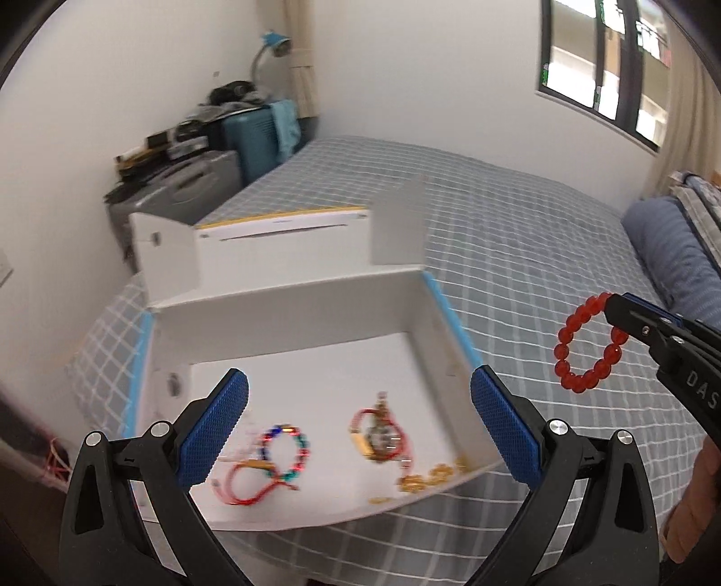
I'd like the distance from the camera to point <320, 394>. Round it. It's 32 cm away.
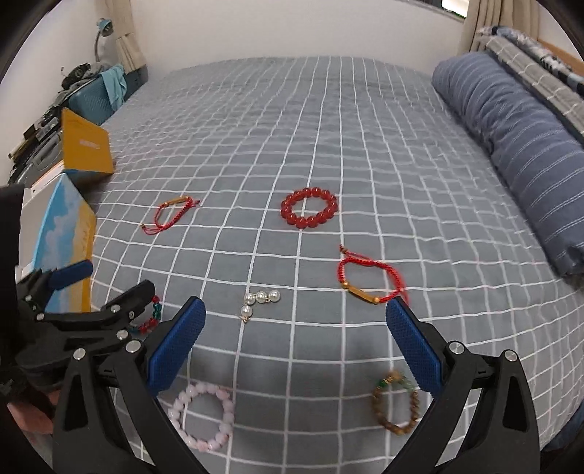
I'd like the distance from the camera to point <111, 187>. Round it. It's 35 cm away.
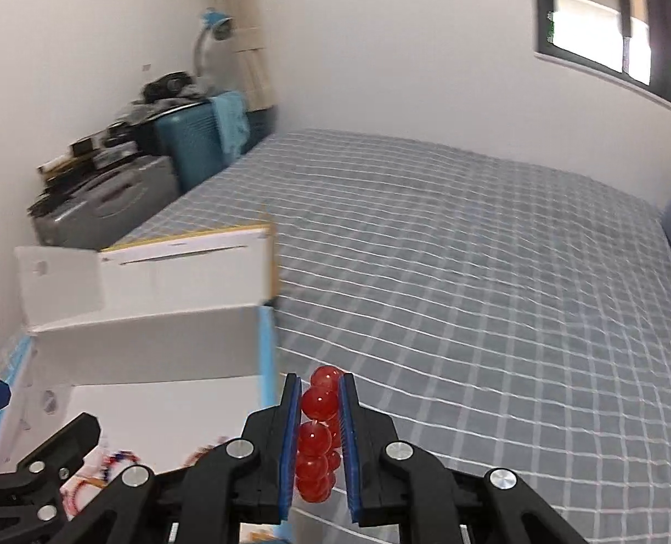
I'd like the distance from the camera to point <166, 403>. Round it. It's 36 cm away.
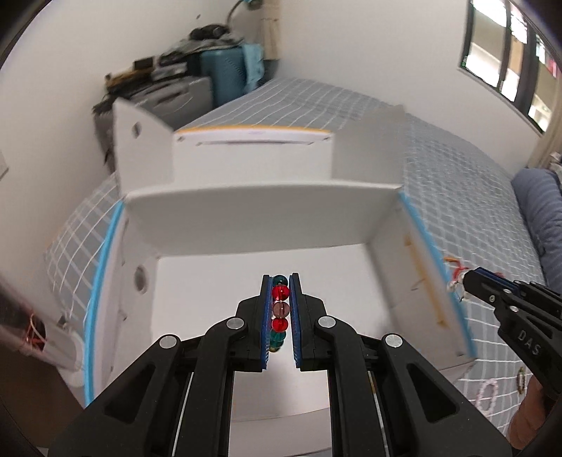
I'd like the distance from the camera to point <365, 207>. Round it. It's 26 cm away.
